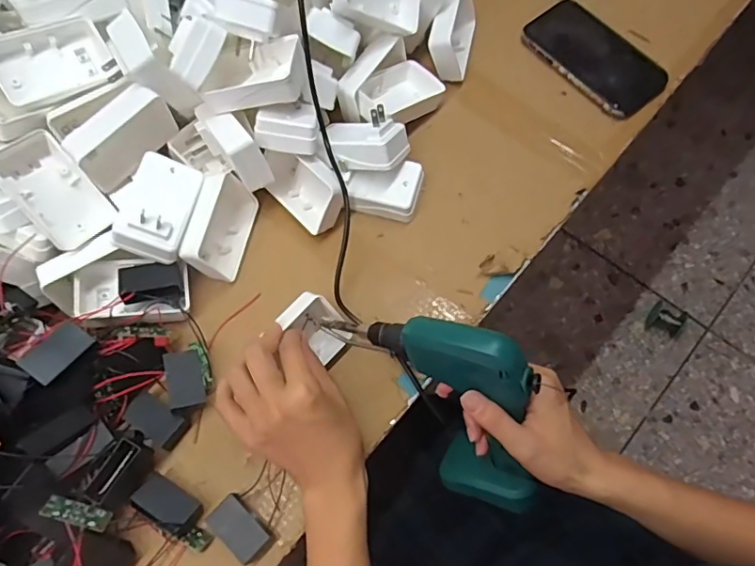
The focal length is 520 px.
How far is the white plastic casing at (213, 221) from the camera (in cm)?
48.6
